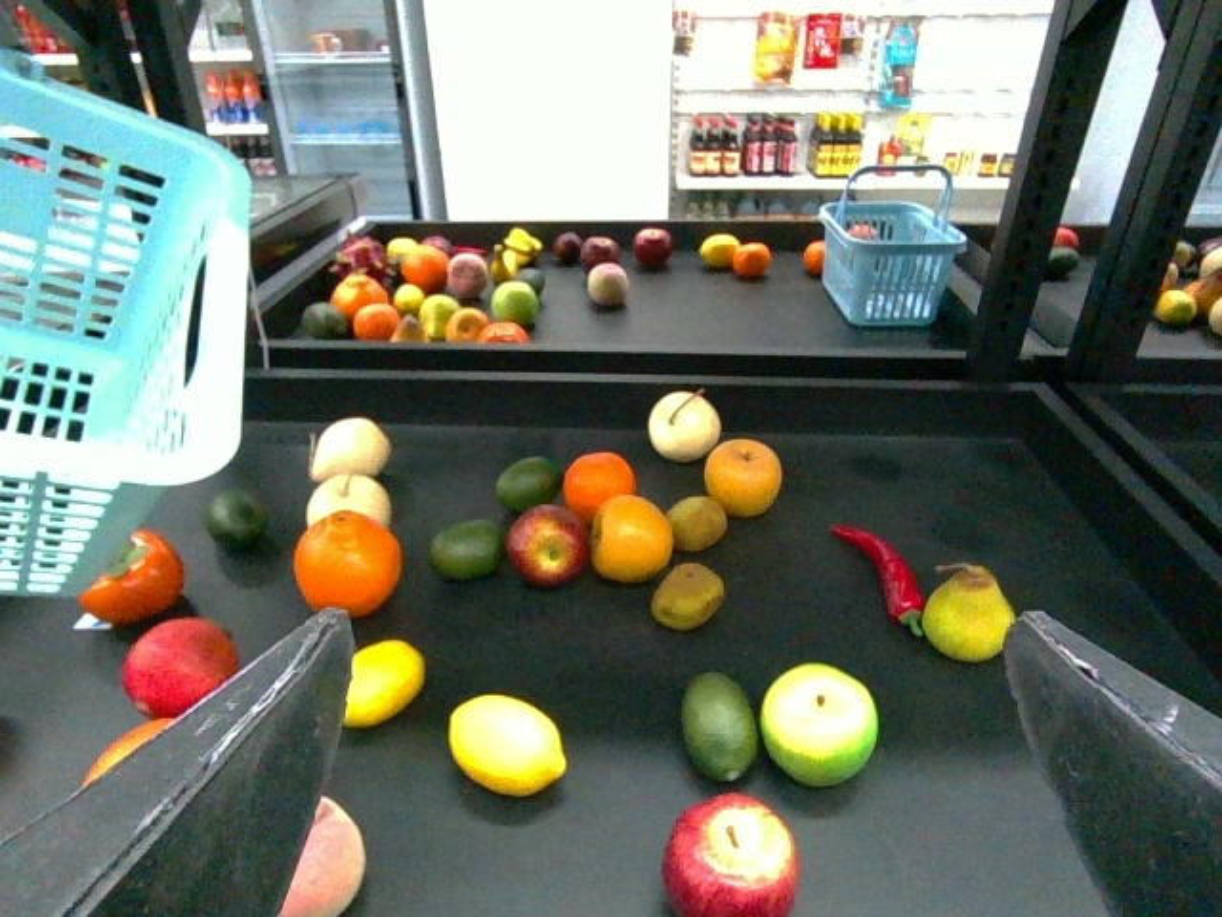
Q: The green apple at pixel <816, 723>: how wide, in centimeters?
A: 8.4
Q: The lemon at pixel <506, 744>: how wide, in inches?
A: 3.4
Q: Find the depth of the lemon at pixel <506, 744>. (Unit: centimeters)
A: 54.3
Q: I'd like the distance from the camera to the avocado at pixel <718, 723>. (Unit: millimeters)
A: 560
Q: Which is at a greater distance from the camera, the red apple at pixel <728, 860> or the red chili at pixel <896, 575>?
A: red chili
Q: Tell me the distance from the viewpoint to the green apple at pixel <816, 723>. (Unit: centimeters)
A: 54.2
